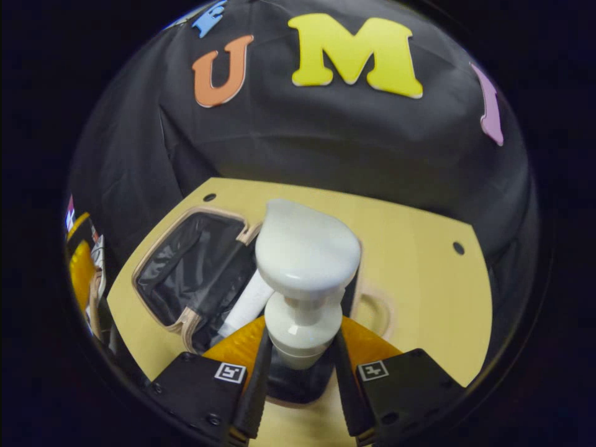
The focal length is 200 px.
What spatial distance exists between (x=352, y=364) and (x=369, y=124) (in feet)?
1.78

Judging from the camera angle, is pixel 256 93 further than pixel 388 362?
Yes

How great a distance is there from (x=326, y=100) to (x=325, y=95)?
17 millimetres

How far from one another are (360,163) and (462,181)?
327 millimetres

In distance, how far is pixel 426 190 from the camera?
48.2 cm

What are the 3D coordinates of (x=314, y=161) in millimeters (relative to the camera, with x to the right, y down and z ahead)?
(49, -217, 565)

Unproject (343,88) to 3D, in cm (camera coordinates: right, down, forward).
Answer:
(11.3, -39.8, 37.7)

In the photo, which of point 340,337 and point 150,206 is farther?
point 150,206

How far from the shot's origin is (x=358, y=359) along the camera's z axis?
0.249 ft

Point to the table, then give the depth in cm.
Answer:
[418, 273], 34.3 cm

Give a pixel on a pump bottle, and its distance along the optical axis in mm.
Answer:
[303,279], 65 mm

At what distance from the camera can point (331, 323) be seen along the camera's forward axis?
100 millimetres

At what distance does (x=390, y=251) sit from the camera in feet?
1.31

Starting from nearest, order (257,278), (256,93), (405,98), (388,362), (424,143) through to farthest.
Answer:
(388,362)
(257,278)
(405,98)
(424,143)
(256,93)

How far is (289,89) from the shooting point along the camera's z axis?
41.6 centimetres

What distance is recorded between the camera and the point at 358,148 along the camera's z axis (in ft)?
1.60

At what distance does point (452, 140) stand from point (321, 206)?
17.26 inches

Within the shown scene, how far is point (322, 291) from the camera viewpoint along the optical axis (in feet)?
0.22

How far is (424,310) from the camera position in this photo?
0.28m
